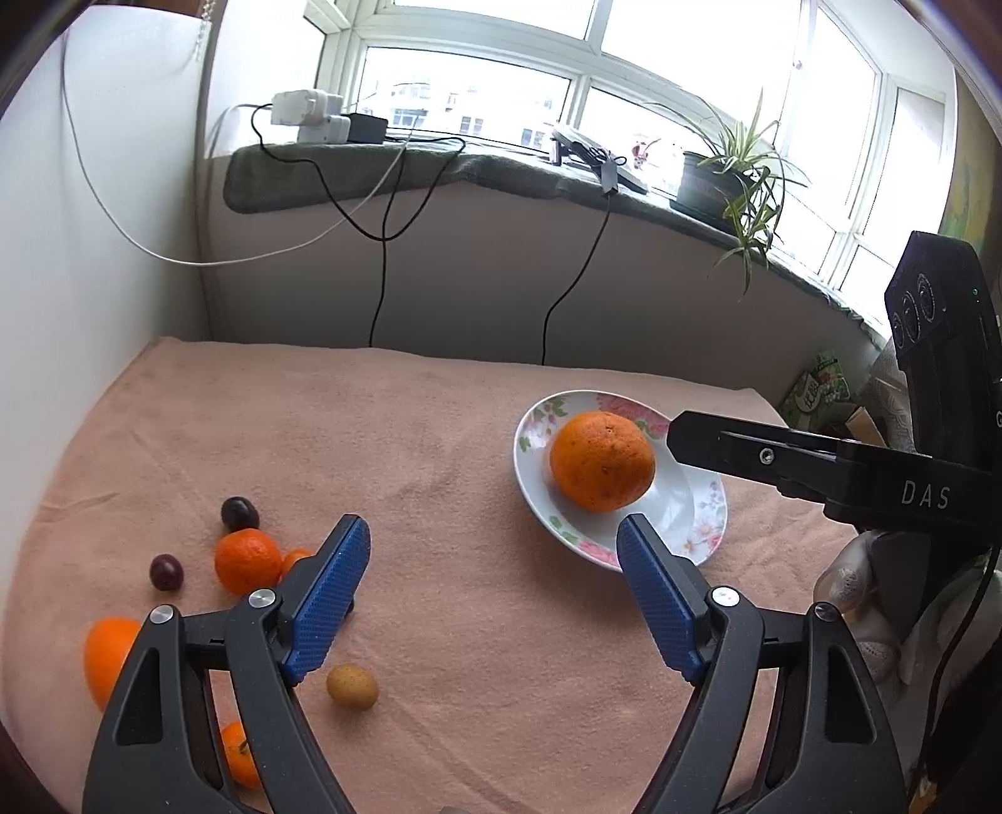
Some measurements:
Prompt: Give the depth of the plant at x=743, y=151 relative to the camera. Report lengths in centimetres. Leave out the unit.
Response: 44.0

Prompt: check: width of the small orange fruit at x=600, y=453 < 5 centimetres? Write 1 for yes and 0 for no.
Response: 0

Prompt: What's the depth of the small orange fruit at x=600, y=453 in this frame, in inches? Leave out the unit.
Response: 9.4

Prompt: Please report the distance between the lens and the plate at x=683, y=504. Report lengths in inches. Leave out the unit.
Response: 10.9

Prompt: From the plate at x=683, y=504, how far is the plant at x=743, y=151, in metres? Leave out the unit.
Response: 0.618

